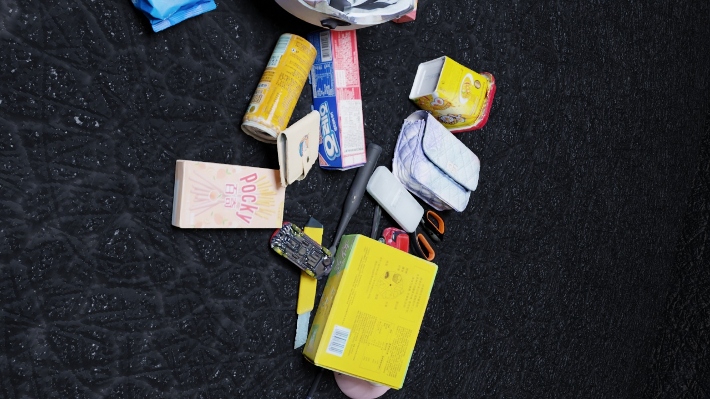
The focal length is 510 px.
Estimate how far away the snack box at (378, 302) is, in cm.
82.0
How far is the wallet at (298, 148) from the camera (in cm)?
72.6
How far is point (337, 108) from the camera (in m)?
0.749
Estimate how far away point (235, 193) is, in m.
0.670
